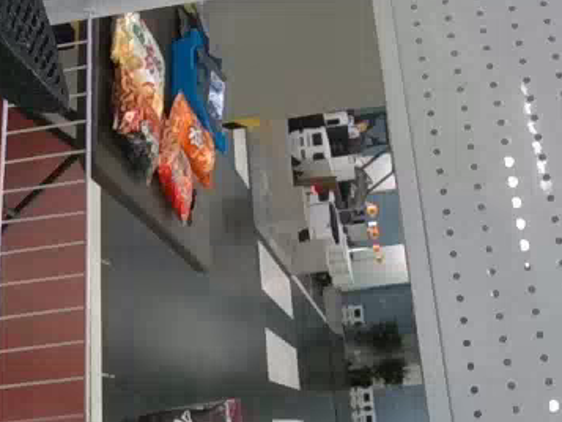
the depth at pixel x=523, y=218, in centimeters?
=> 43.7 centimeters
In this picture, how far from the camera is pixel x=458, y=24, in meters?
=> 0.497 meters
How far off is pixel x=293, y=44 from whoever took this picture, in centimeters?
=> 228.4 centimeters
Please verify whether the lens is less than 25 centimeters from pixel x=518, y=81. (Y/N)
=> N
